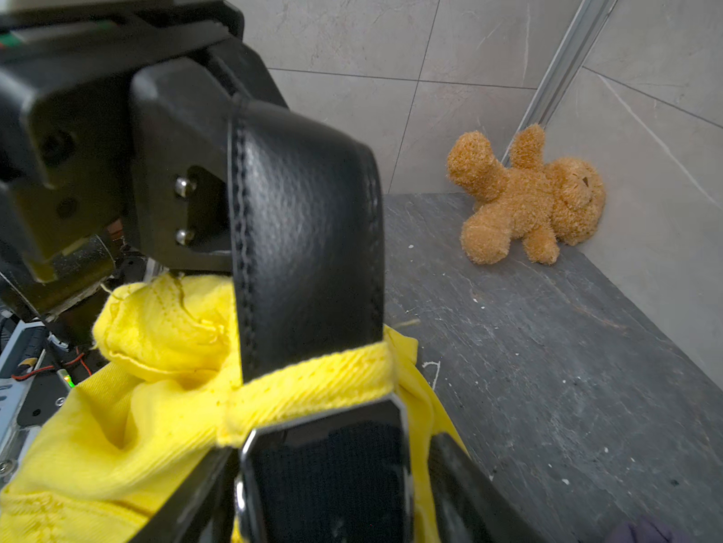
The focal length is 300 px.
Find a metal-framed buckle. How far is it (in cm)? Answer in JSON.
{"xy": [325, 485], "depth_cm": 7.2}
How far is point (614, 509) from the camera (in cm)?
29.0
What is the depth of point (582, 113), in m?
0.57
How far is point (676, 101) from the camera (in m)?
0.44
